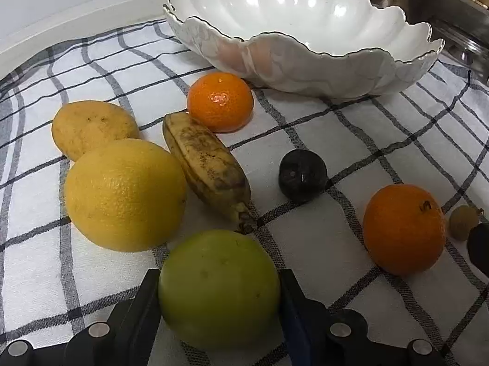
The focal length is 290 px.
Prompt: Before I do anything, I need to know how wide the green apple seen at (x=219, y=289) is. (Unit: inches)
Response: 1.7 in wide.

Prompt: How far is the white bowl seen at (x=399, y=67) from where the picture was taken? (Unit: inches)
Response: The white bowl seen at (x=399, y=67) sits about 6.2 in away.

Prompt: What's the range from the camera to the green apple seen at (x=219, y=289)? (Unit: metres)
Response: The camera is 0.089 m from the green apple seen at (x=219, y=289).

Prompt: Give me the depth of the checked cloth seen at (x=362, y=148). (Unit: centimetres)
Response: Somewhere near 18.7 cm.

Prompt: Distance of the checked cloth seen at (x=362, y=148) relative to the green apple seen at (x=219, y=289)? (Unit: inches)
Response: Somewhere around 6.2 in.

